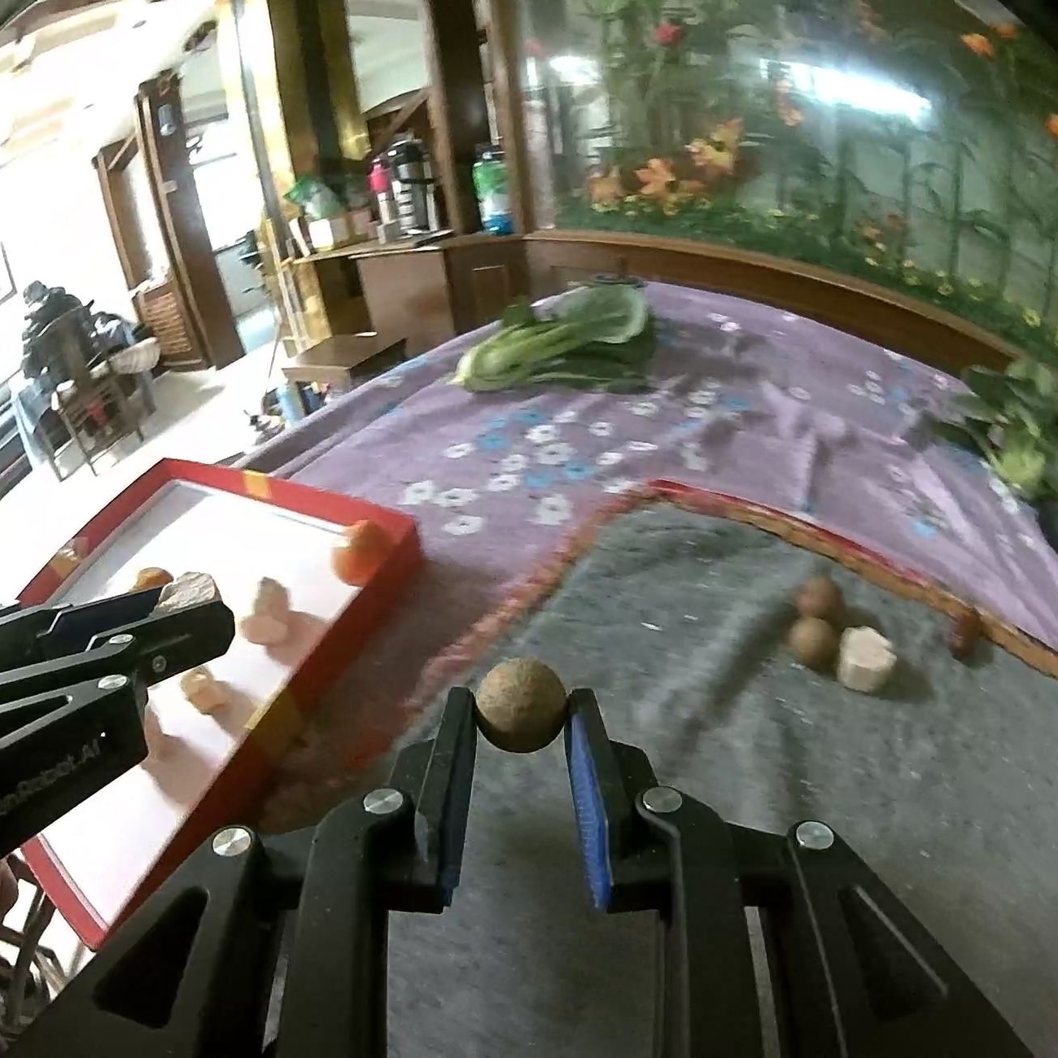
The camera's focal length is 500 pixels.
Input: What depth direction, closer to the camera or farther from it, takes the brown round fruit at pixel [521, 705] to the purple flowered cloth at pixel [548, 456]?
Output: farther
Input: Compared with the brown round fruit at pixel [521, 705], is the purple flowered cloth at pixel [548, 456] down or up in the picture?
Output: up
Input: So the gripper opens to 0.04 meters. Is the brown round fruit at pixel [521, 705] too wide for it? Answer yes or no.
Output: No
